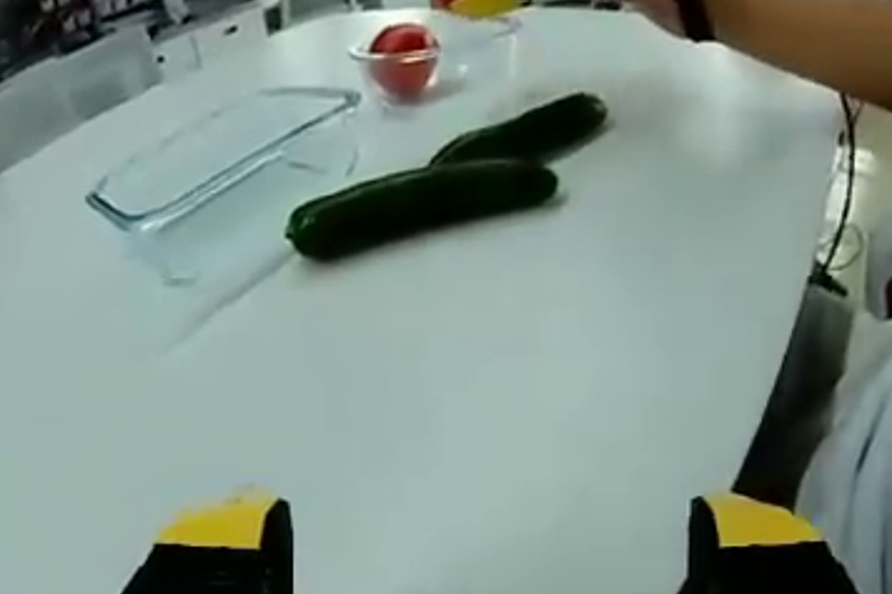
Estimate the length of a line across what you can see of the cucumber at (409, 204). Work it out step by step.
True size ~ 15.3 cm
Endpoints: (289, 236), (546, 168)
Size in the image = sqrt((546 - 289)**2 + (236 - 168)**2) = 266 px
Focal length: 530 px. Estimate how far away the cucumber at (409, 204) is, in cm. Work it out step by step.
Distance = focal length * true size / size in the image = 530 * 15.3 / 266 = 30.5 cm
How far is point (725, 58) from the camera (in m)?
0.54
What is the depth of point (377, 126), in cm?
46.5
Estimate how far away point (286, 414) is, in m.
0.20
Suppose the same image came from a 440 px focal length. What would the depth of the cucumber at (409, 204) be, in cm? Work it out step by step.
Distance = focal length * true size / size in the image = 440 * 15.3 / 266 = 25.3 cm
